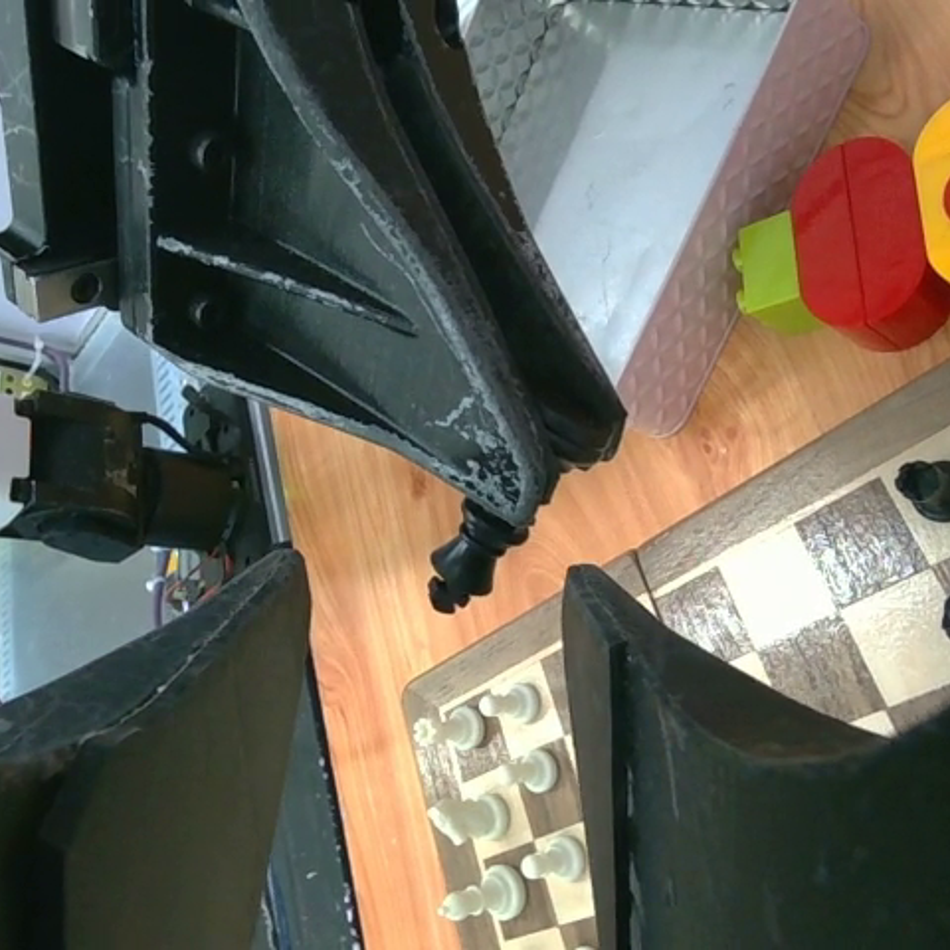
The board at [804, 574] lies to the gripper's right.
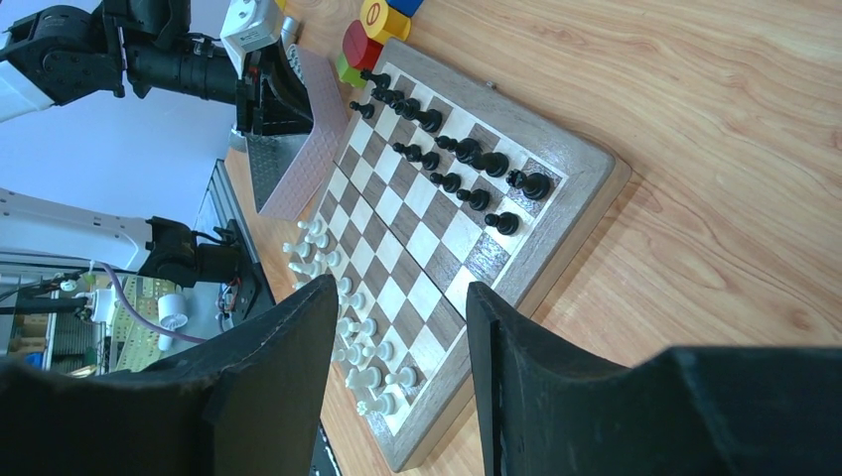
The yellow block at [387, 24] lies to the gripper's left.
